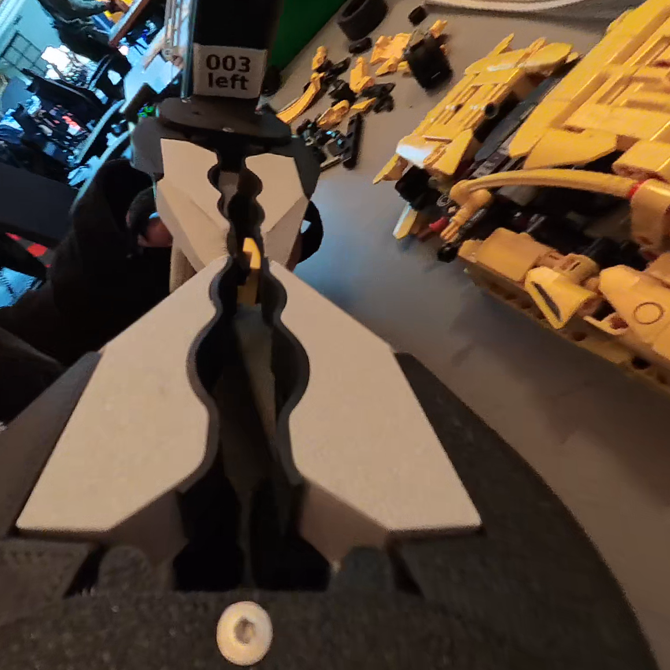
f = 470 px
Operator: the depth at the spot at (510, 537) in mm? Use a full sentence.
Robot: By my estimate, the spot at (510, 537) is 69 millimeters from the camera.
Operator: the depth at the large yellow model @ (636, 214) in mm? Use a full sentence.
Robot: By my estimate, the large yellow model @ (636, 214) is 136 millimeters from the camera.
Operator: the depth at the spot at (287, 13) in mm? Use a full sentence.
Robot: By my estimate, the spot at (287, 13) is 494 millimeters from the camera.
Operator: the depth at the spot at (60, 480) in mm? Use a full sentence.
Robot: By my estimate, the spot at (60, 480) is 64 millimeters from the camera.
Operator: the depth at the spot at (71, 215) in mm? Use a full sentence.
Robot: By my estimate, the spot at (71, 215) is 302 millimeters from the camera.
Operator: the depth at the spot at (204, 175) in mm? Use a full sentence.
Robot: By my estimate, the spot at (204, 175) is 182 millimeters from the camera.
